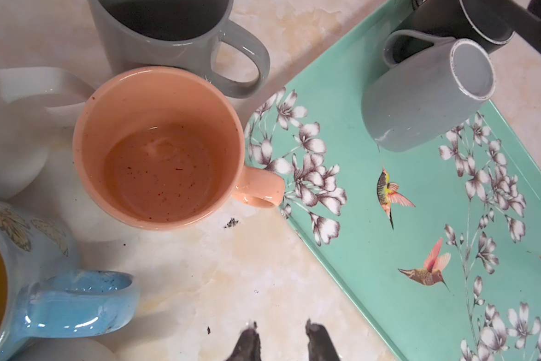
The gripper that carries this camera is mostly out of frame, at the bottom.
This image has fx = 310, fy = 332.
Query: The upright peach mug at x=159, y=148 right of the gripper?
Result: No.
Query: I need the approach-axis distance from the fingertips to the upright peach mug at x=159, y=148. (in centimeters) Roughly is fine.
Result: About 17 cm.
